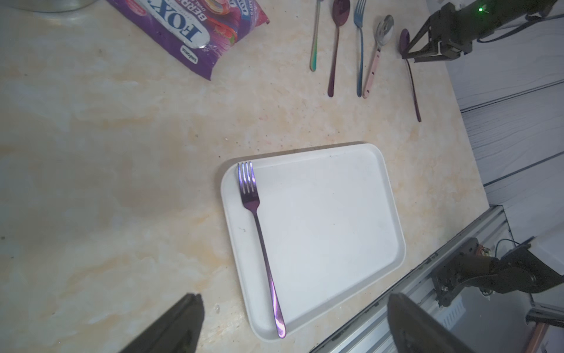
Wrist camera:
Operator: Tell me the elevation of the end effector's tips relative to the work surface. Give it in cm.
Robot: approx. 17 cm
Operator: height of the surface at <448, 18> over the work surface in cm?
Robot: approx. 11 cm
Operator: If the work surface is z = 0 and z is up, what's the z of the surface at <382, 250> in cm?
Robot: approx. 0 cm
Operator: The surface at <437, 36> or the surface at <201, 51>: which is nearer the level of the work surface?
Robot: the surface at <201, 51>
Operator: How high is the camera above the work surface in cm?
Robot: approx. 26 cm
